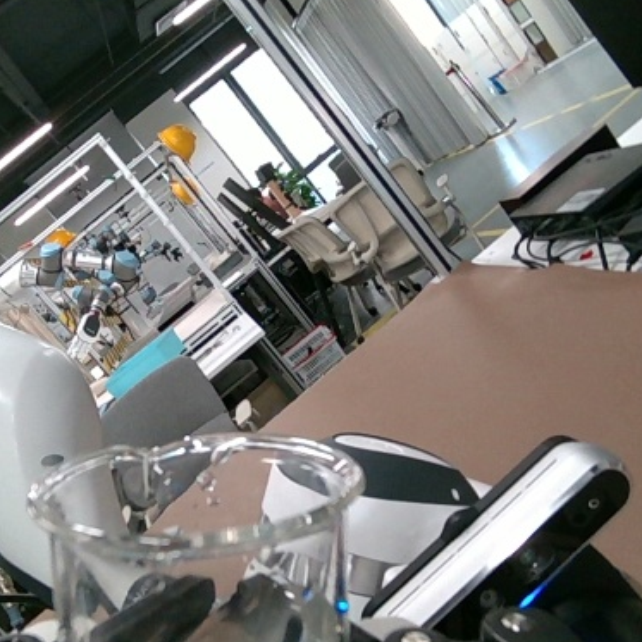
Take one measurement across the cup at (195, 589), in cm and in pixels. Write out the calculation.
Physical size ≈ 4.2 cm
Opposite edges: (54, 589), (345, 589)
Apparent size = 345 − 54 = 291 px
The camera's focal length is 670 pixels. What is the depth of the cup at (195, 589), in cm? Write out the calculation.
Distance from the camera = focal length × physical size / apparent size = 670 × 4.2 / 291 = 9.7 cm
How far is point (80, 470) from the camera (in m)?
0.115
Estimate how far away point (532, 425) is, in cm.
69.8
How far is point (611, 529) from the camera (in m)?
0.508
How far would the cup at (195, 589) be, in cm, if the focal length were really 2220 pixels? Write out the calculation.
Distance from the camera = focal length × physical size / apparent size = 2220 × 4.2 / 291 = 32.0 cm
